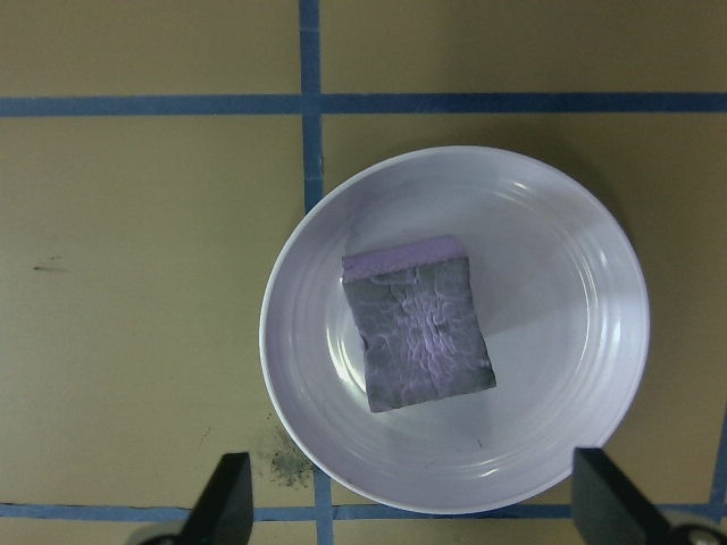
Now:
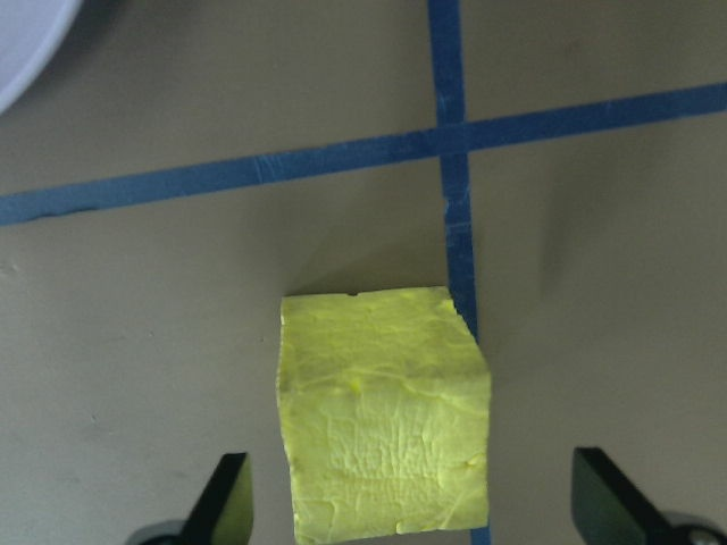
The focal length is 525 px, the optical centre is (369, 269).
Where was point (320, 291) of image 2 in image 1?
out of view
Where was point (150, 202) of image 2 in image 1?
[549, 520]
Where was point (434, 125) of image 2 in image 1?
[708, 503]
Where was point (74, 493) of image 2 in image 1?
out of view
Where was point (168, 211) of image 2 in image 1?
[556, 525]
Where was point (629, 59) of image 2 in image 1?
out of view
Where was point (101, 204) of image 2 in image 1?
[523, 517]
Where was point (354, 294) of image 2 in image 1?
out of view
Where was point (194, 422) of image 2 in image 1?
out of view
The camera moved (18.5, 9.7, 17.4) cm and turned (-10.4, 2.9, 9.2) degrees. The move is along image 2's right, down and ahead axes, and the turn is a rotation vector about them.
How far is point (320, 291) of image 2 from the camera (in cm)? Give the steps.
Same point in image 1: out of view, so can't triangulate
Estimated depth ≈ 19.3 cm
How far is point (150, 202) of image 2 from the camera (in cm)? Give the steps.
Same point in image 1: (549, 520)
Lens distortion: small
Without the rotation = (549, 520) rotated by (10.4, -2.9, -9.2) degrees = (537, 382)
Disparity in x = 537 − 150 = 387 px
Pixels from centre = 537 − 369 = 168 px
Depth = (focal length × move right − pixels from centre × move ahead) ÷ disparity = (525 × 18.5 − 168 × 17.4) ÷ 387 = (9712.5 − 2923.2) ÷ 387 = 6789.3 ÷ 387 = 17.5 cm
